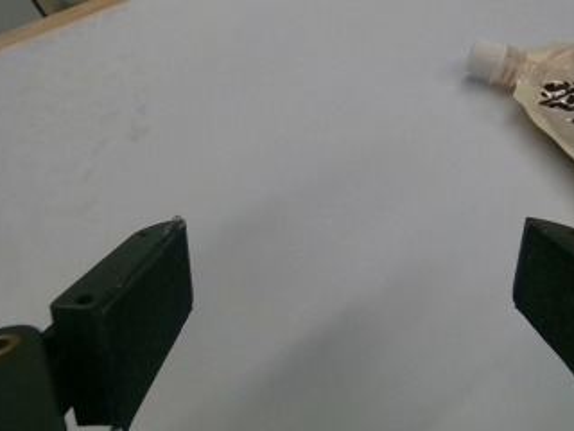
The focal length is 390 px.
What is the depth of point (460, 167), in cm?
18.5
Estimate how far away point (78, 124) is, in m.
0.24
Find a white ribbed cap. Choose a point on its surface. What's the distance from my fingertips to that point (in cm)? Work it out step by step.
Where the fingertips would meet: at (343, 241), depth ~ 11.4 cm
White ribbed cap: at (488, 52), depth ~ 20.5 cm
Forward = object depth - fingertip depth = 20.5 - 11.4 = 9.1 cm
Right of the fingertips ~ 8.5 cm
Down from the fingertips ~ -9.4 cm
Straight-line distance = sqrt(forward**2 + right**2 + down**2) = sqrt(9.1**2 + 8.5**2 + (-9.4)**2) = 15.6 cm
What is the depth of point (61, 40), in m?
0.31
